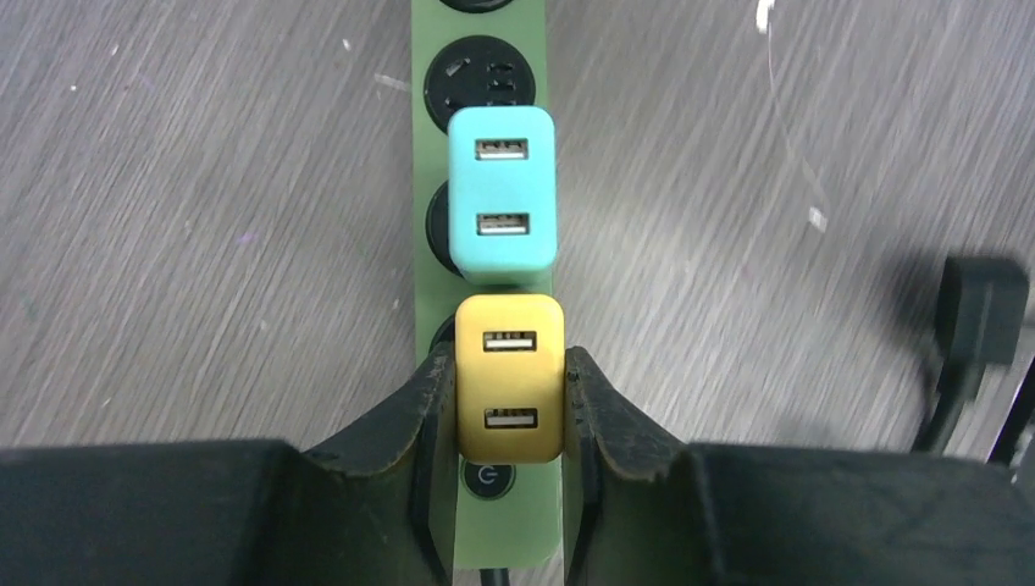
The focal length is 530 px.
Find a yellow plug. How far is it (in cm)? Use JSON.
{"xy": [508, 324], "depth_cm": 12.3}
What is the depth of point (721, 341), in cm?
19.9
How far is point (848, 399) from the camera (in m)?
0.198
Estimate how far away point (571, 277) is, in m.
0.200
